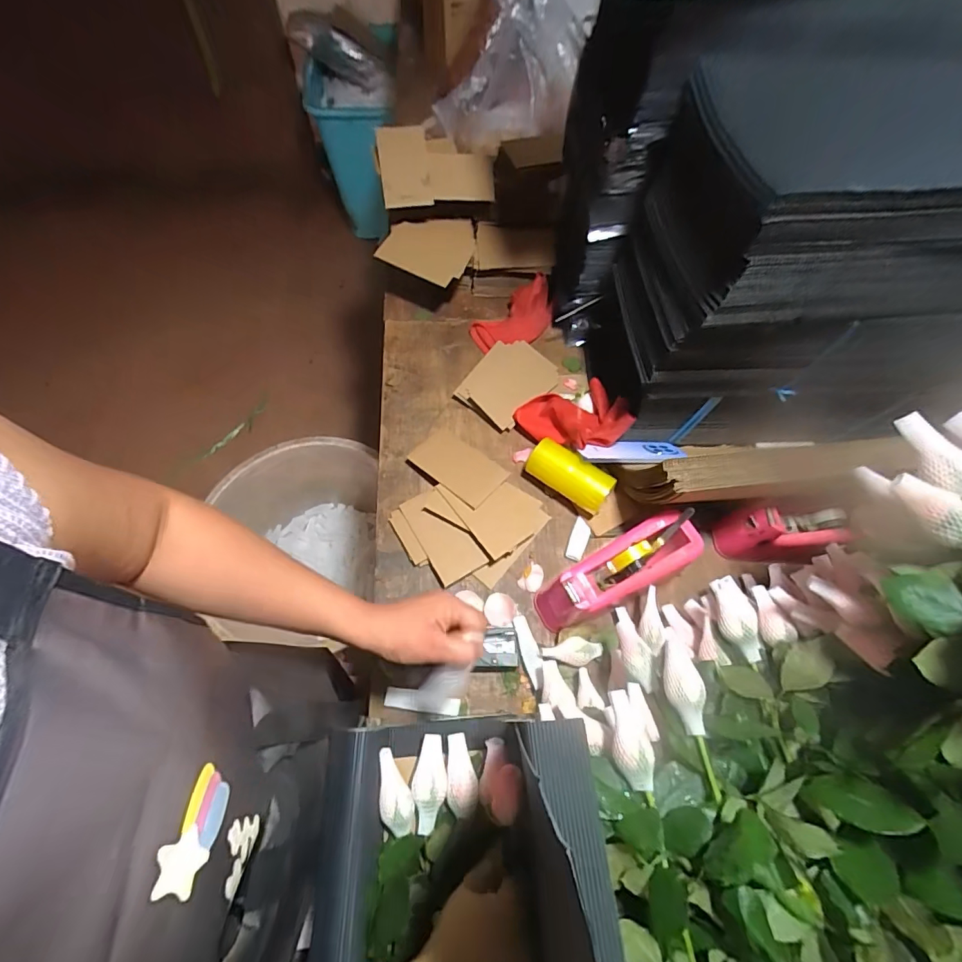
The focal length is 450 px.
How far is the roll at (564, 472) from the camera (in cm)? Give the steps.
Edge pixels: (531, 449), (606, 500)
True size: about 13.2 cm
Apparent size = sqrt((606 - 531)^2 + (500 - 449)^2) = 91 px
Distance = focal length * true size / apparent size = 450 * 13.2 / 91 = 65.3 cm
